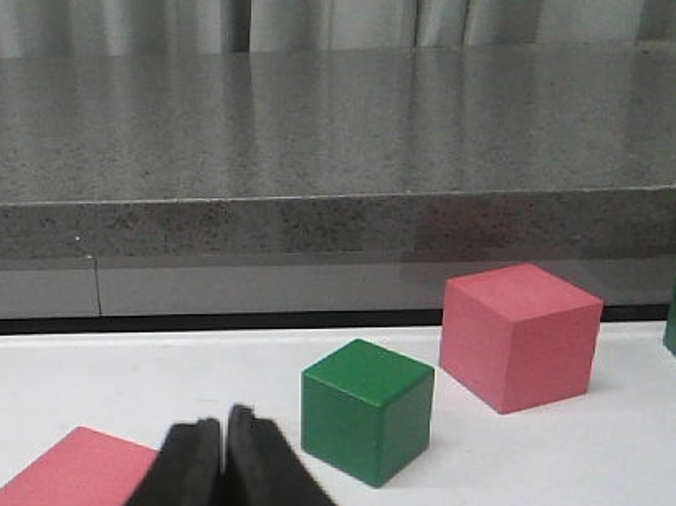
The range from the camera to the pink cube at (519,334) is 44.0 cm.
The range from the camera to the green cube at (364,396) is 39.2 cm.
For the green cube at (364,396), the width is 7.2 cm.
